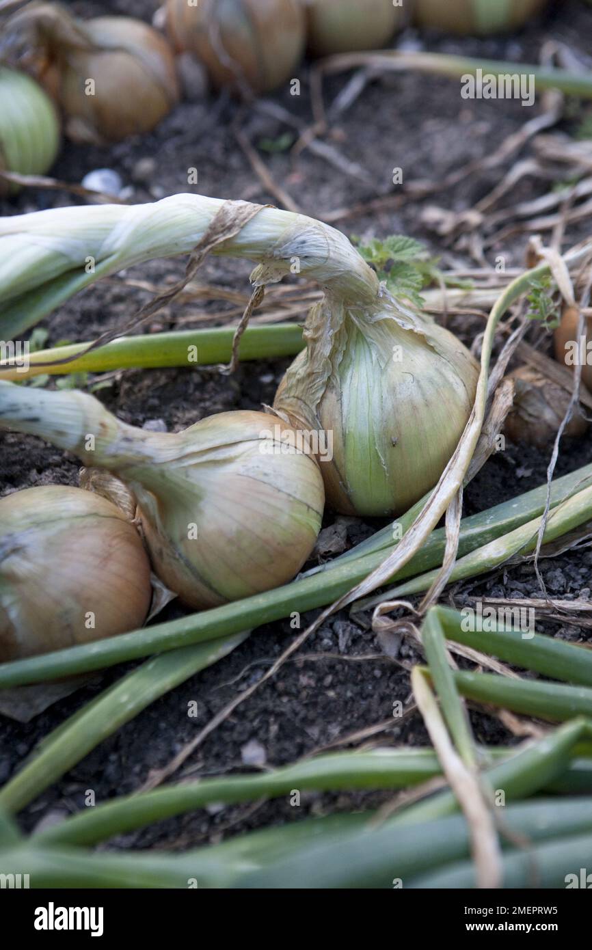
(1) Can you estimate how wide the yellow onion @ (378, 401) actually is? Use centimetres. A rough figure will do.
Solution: Approx. 8 centimeters
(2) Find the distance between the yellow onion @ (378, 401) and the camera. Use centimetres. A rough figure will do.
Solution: Approx. 53 centimeters
